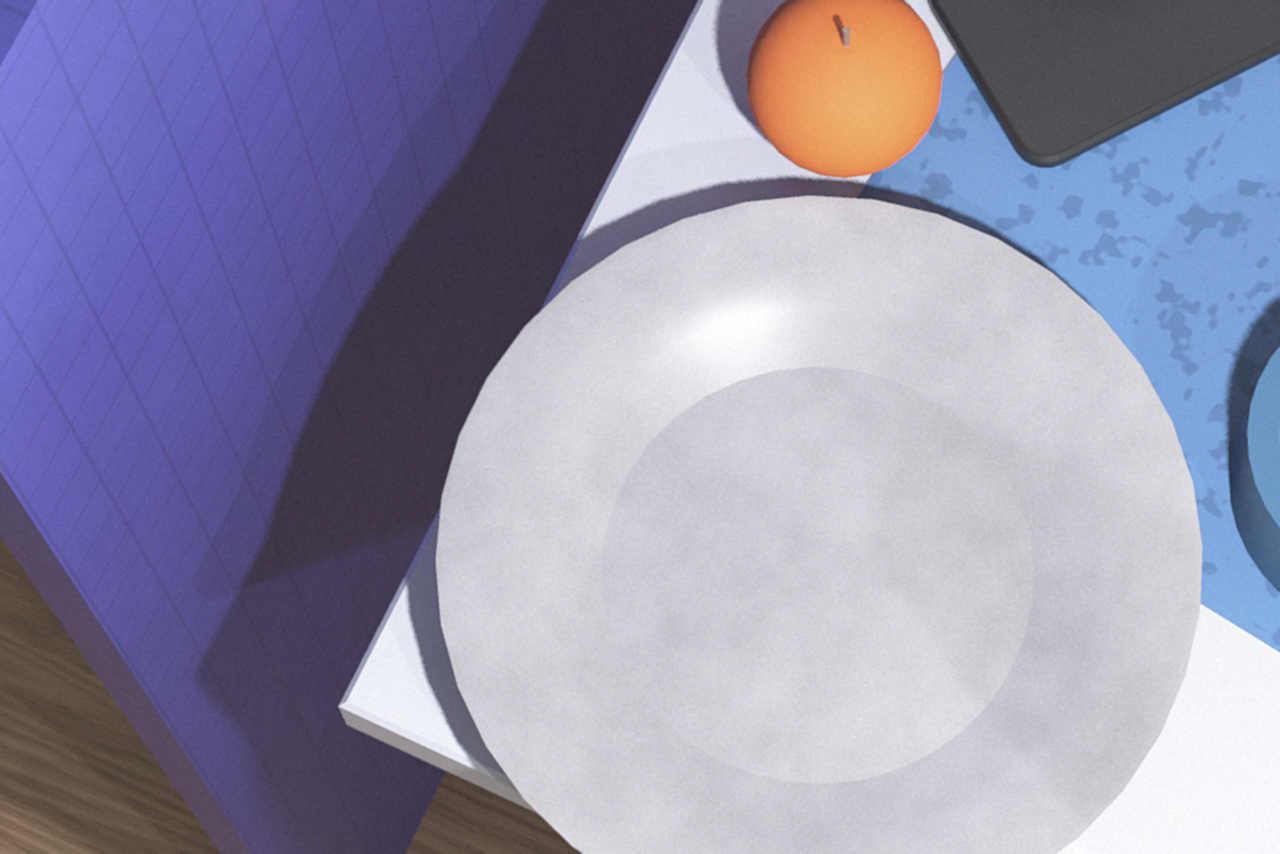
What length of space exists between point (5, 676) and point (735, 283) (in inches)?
30.85

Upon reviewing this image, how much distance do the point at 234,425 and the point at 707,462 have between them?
156 millimetres

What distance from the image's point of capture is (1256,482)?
1.133m

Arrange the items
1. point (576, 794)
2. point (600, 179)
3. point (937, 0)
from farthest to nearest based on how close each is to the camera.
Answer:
point (600, 179)
point (937, 0)
point (576, 794)

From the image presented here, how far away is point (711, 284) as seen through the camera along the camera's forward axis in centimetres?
119.2

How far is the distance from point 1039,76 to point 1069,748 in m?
0.222

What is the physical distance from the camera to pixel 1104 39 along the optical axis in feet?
4.006

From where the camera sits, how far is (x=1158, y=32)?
1.221 metres

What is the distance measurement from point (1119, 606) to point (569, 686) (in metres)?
0.169

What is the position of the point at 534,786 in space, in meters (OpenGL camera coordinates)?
(-0.032, -0.108, -1.137)

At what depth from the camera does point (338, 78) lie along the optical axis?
1167mm

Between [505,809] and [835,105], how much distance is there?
746mm

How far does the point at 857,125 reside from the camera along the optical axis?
1.172 metres

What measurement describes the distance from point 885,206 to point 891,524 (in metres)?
0.100

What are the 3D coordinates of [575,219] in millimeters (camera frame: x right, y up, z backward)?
(-27, 87, -1593)

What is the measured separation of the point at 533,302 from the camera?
1583mm

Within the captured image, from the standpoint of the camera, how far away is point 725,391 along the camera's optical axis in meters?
1.193

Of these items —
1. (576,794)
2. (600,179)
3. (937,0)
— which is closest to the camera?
(576,794)

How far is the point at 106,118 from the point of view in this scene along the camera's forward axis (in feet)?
3.215

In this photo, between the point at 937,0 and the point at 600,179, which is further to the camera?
the point at 600,179

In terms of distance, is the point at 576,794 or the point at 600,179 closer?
the point at 576,794

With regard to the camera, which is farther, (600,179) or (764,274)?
(600,179)

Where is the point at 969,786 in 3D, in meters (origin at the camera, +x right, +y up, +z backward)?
(0.100, -0.109, -1.147)
